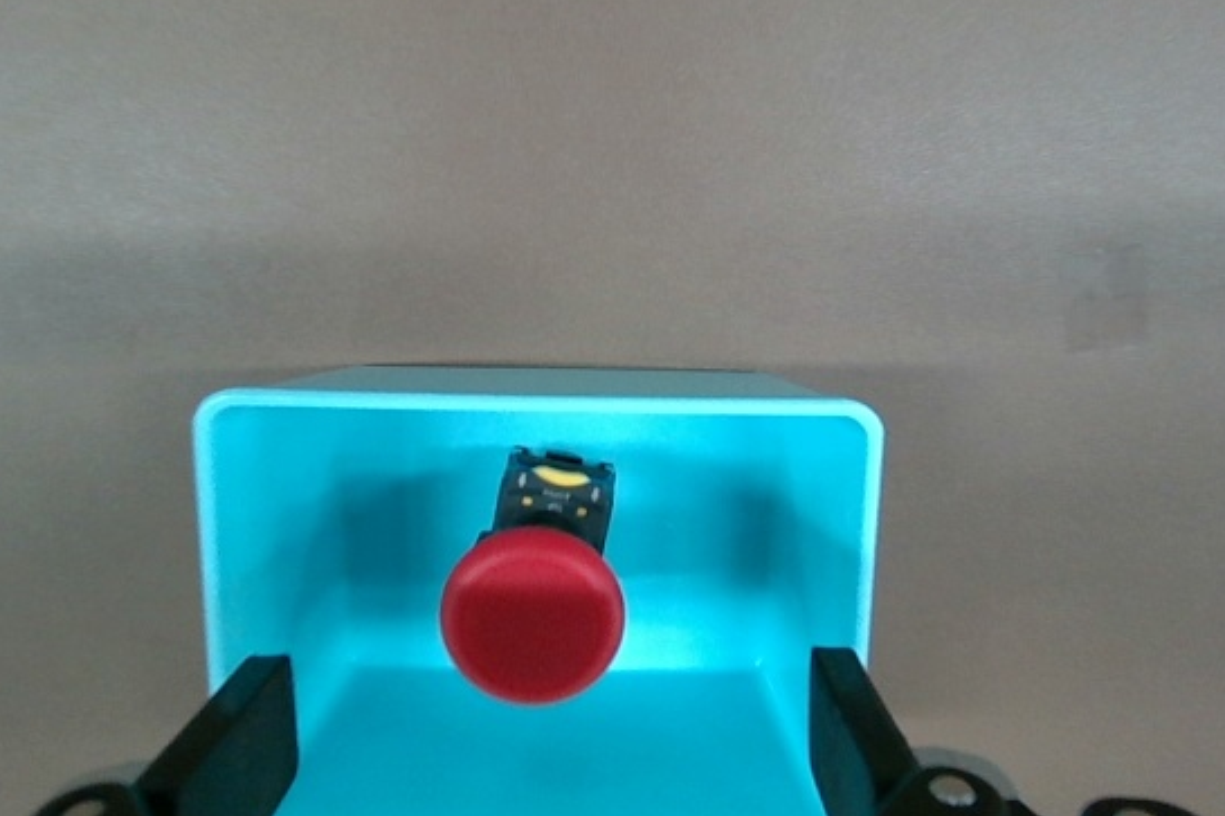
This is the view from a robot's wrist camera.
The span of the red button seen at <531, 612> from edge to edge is 37 millimeters.
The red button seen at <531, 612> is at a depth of 175 millimeters.
